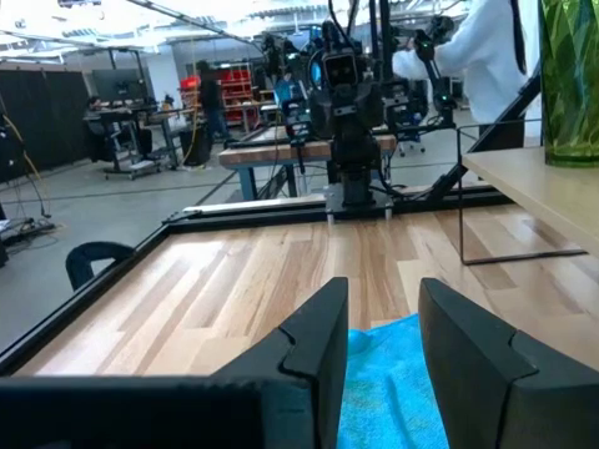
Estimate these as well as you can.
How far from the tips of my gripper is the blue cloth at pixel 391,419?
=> 8.6 inches
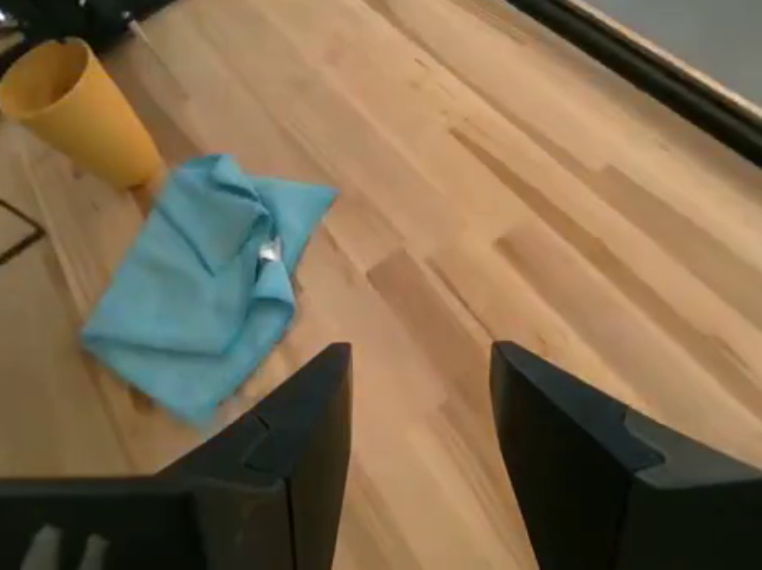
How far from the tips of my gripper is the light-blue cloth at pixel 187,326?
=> 14.2 inches
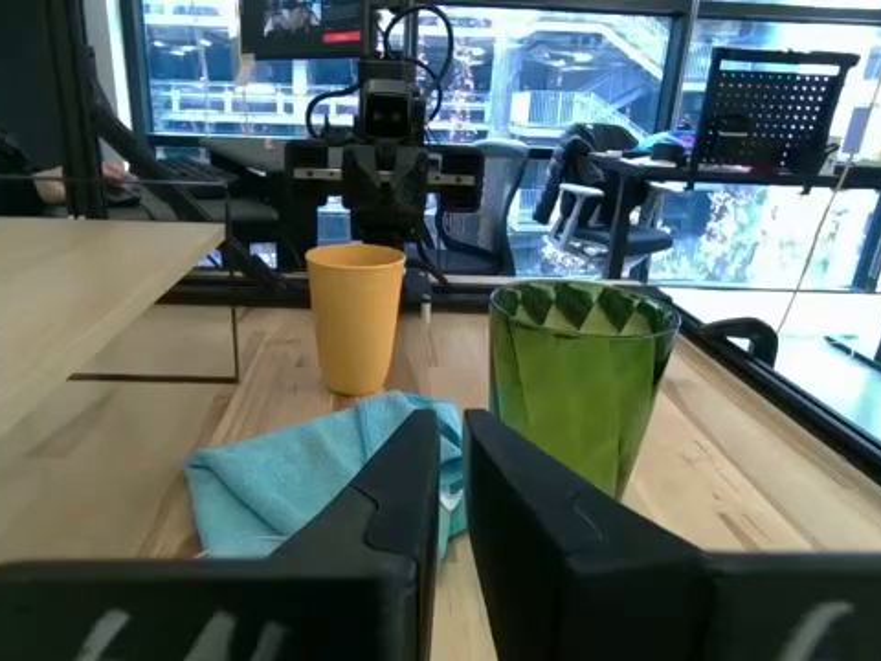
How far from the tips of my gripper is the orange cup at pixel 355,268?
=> 15.0 inches
